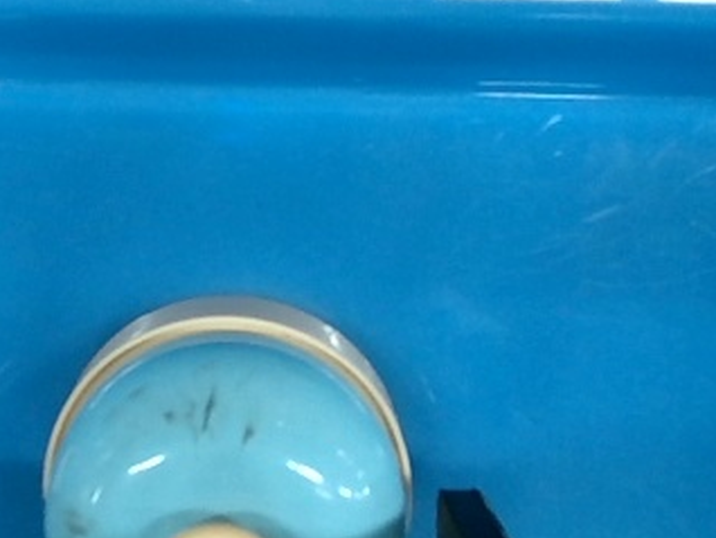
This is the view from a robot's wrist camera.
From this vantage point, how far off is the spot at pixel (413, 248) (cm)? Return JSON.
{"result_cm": 15.9}
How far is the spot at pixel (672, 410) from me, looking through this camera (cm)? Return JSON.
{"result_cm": 17.0}
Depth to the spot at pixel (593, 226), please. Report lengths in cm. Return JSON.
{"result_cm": 16.1}
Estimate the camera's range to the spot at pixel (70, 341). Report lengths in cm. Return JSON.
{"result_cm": 15.7}
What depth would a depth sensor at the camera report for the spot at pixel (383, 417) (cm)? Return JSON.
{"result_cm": 15.1}
